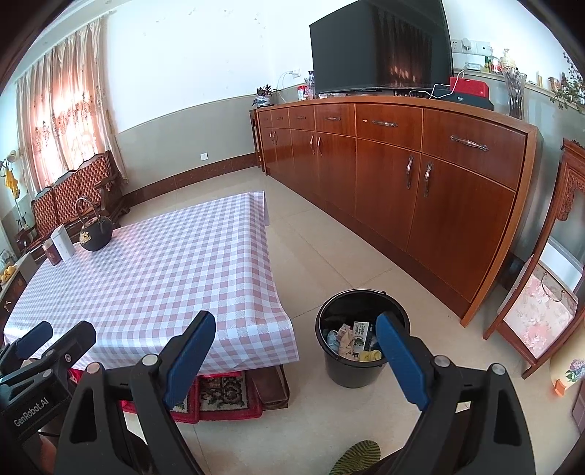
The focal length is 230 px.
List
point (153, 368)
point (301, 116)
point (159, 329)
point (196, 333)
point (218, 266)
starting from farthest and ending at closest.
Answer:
1. point (301, 116)
2. point (218, 266)
3. point (159, 329)
4. point (196, 333)
5. point (153, 368)

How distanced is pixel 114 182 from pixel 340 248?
101.27 inches

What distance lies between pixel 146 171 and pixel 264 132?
61.77 inches

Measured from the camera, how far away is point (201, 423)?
0.508 m

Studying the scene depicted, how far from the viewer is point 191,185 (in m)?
2.548

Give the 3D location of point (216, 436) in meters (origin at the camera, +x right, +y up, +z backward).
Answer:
(-0.235, -0.558, -0.476)

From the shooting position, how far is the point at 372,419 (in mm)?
493

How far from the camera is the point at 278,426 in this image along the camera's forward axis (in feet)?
1.667

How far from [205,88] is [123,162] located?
134.4 cm

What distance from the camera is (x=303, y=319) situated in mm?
838

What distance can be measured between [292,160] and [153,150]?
1830 mm

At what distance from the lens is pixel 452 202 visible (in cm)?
61.5

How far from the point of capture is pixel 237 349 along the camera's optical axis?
11.98 inches

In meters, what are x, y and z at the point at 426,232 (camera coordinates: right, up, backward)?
(0.518, 0.077, -0.777)

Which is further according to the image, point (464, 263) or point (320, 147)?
point (320, 147)

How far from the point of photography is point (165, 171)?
2.337 metres

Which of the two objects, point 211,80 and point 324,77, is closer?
point 324,77

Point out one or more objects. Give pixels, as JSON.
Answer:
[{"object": "black bucket", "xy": [351, 369]}]
